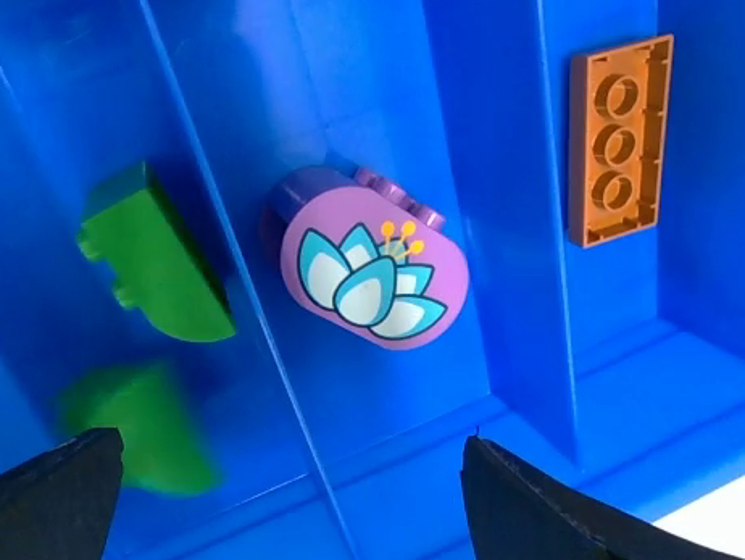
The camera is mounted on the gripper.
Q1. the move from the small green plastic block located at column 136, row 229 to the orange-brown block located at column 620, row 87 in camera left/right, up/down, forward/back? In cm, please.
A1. 14.7 cm right, 5.8 cm up and 4.7 cm forward

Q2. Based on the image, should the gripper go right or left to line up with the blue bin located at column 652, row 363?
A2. Right

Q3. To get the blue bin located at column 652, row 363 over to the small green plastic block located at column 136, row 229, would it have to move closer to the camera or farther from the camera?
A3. Closer

